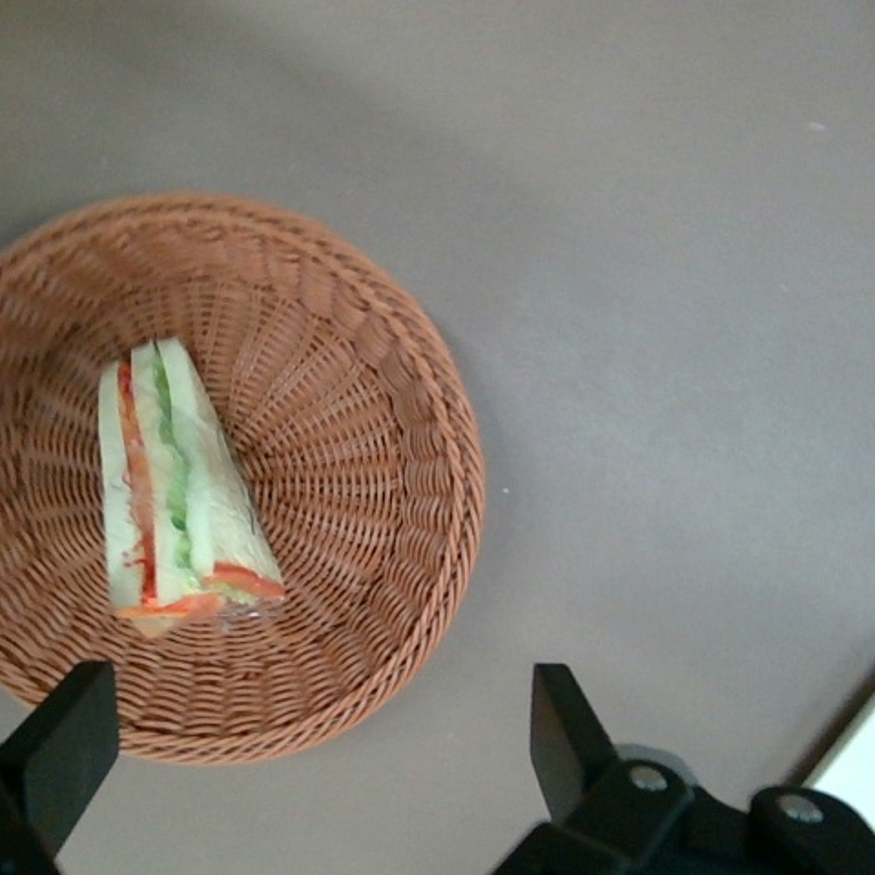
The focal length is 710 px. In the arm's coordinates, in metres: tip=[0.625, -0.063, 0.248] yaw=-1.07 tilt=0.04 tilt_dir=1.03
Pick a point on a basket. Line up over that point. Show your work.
Basket: at (378, 458)
Where the gripper would land: (366, 488)
Gap right in the picture ≈ 0.006 m
Gap up in the picture ≈ 0.016 m
Picture right, in the arm's axes = (cos(yaw), sin(yaw)) = (cos(-1.07), sin(-1.07)) = (0.480, -0.877)
Picture up, in the arm's axes = (-sin(yaw), cos(yaw)) = (0.877, 0.480)
Move = gap right × picture right + gap up × picture up = 0.006 × (0.480, -0.877) + 0.016 × (0.877, 0.480) = (0.017, 0.002) m
New position = tip + move = (0.625, -0.063) + (0.017, 0.002) = (0.642, -0.061) m
Length of the move = √(0.017² + 0.002²) = 0.017 m
Lined up before the move (within 0.02 m)? 0.017 < 0.02, so yes
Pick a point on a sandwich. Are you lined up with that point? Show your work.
Sandwich: at (174, 491)
Where the gripper would land: (366, 488)
Gap right in the picture ≈ -0.081 m
Gap up in the picture ≈ 0.015 m
Picture right, in the arm's axes = (cos(yaw), sin(yaw)) = (cos(-1.07), sin(-1.07)) = (0.480, -0.877)
Picture up, in the arm's axes = (-sin(yaw), cos(yaw)) = (0.877, 0.480)
Move = gap right × picture right + gap up × picture up = -0.081 × (0.480, -0.877) + 0.015 × (0.877, 0.480) = (-0.026, 0.078) m
New position = tip + move = (0.625, -0.063) + (-0.026, 0.078) = (0.599, 0.015) m
Length of the move = √((-0.026)² + 0.078²) = 0.082 m
Lined up (within 0.02 m)? 0.082 ≥ 0.02, so no
